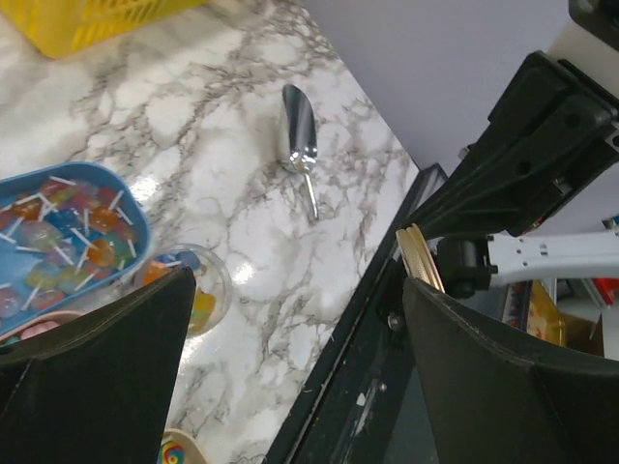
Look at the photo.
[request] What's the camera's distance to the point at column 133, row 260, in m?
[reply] About 0.328m.
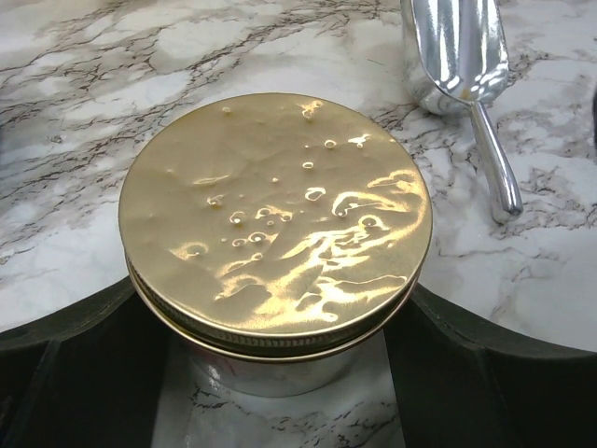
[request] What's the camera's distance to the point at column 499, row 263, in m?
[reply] About 0.170m.
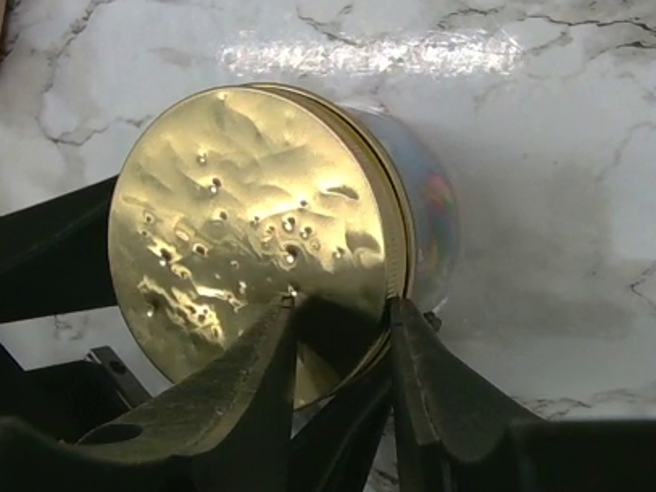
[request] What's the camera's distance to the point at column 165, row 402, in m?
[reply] About 0.090m.
